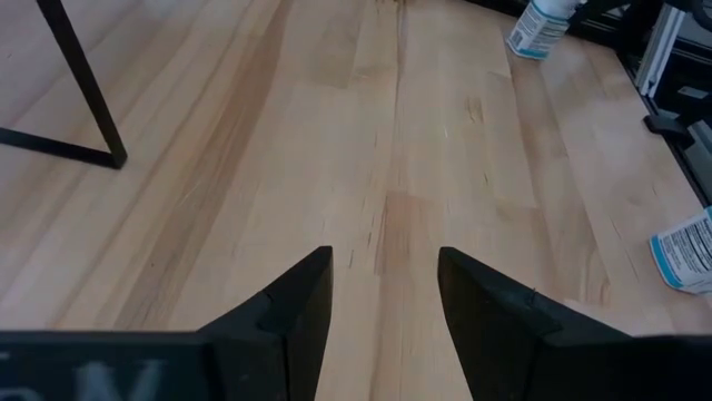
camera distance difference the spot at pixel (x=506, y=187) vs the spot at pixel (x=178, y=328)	4.9 in
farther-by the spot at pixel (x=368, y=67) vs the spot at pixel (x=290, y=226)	4.9 in
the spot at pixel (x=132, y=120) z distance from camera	10.2 in
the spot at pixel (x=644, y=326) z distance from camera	10.5 in
